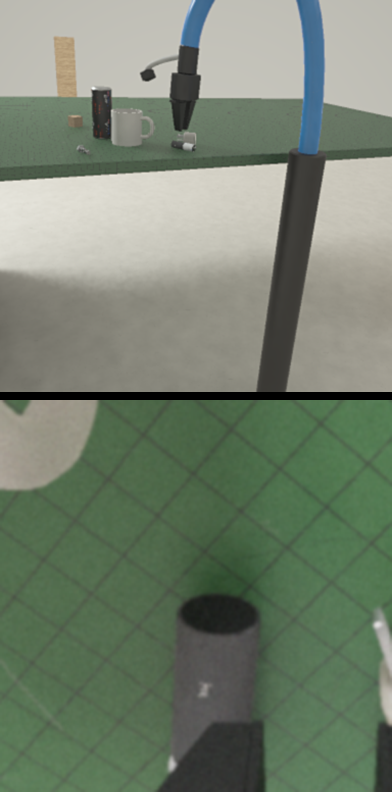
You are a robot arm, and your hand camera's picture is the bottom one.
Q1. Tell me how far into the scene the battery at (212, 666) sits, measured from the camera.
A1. Estimated at 171 millimeters.

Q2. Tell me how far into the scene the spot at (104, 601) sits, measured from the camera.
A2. Estimated at 189 millimeters.

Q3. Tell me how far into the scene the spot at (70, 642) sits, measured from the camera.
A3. Estimated at 196 millimeters.

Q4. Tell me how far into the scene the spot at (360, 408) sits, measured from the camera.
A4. Estimated at 157 millimeters.

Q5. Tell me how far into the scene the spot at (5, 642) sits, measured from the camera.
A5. Estimated at 199 millimeters.

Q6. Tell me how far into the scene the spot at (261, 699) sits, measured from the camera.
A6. Estimated at 196 millimeters.

